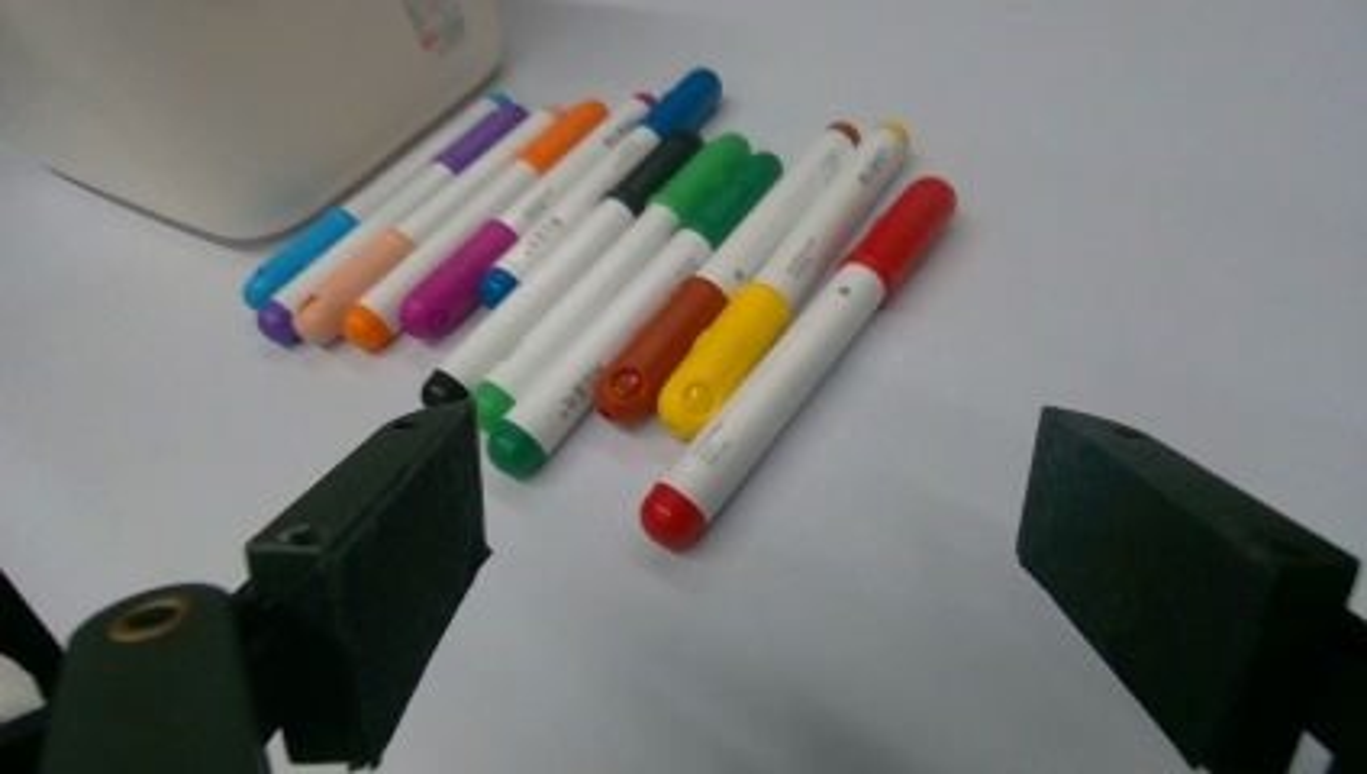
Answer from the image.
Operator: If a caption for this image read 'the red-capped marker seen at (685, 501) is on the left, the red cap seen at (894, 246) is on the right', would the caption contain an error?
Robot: No
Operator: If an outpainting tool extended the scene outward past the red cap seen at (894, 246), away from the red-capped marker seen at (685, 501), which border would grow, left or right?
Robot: Right
